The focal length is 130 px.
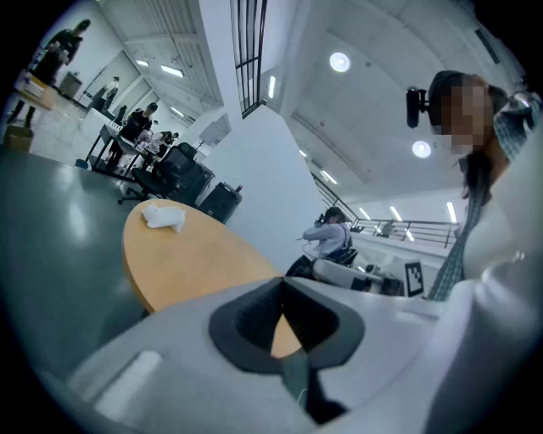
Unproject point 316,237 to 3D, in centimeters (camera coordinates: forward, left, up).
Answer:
(142.3, -49.9, -25.3)

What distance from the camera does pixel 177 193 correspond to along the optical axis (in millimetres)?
1638

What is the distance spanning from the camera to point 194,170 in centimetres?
168.6

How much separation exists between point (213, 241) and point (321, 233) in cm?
119.2

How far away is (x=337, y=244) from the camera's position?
1.275 m

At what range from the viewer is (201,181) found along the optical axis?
173.7 cm

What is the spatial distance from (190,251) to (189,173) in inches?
71.73

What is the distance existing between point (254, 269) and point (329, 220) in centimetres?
123.4

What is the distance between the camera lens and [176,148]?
1435 mm

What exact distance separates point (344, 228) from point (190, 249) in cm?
146.7

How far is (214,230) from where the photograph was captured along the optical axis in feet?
2.023

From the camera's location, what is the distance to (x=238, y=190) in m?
2.001

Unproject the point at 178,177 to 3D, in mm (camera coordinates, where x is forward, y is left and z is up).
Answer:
(1571, 1363, 557)

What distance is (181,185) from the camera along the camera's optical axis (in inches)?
64.58

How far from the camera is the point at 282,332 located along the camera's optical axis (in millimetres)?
278

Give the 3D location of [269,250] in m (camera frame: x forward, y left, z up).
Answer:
(2.065, 0.056, -0.572)
